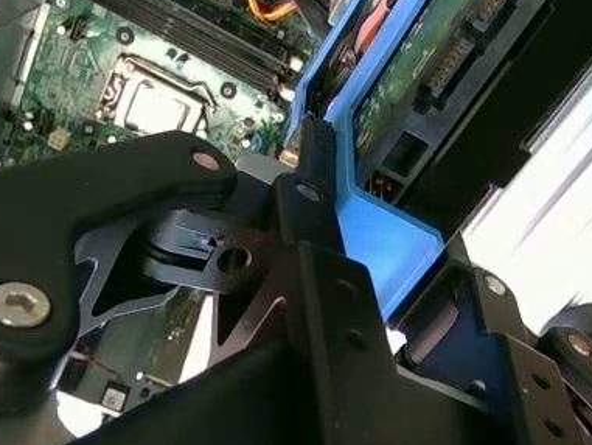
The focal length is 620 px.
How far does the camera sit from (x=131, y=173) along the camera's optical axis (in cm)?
9.7

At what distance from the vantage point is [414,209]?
139mm

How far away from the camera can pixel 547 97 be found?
0.12 metres

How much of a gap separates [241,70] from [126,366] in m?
0.21

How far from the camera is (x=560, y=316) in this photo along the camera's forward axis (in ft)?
1.69

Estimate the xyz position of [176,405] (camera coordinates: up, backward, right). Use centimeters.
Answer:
(-2.0, -6.9, -1.3)

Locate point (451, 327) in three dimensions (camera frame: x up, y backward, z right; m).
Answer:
(-0.021, -0.120, 0.031)

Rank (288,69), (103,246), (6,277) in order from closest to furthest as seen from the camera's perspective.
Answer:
(6,277) < (103,246) < (288,69)

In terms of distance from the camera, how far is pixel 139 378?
40.3 centimetres

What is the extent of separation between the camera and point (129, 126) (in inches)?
17.10

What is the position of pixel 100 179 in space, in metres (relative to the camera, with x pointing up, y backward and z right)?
(0.006, -0.092, -0.029)

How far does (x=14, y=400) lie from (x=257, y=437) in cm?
2.6

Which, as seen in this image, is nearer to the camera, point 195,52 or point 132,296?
point 132,296

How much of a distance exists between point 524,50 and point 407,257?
0.159 feet

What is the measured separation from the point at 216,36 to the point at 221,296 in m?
0.32

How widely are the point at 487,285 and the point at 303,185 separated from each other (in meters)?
0.04

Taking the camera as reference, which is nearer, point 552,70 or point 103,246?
point 103,246

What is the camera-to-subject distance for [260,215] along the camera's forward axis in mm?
113

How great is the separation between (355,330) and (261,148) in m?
0.36

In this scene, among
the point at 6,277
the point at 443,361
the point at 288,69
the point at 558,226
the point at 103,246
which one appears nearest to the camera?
the point at 6,277

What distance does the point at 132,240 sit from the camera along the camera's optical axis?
4.05 inches

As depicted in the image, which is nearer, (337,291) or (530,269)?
(337,291)

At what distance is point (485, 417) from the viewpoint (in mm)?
87
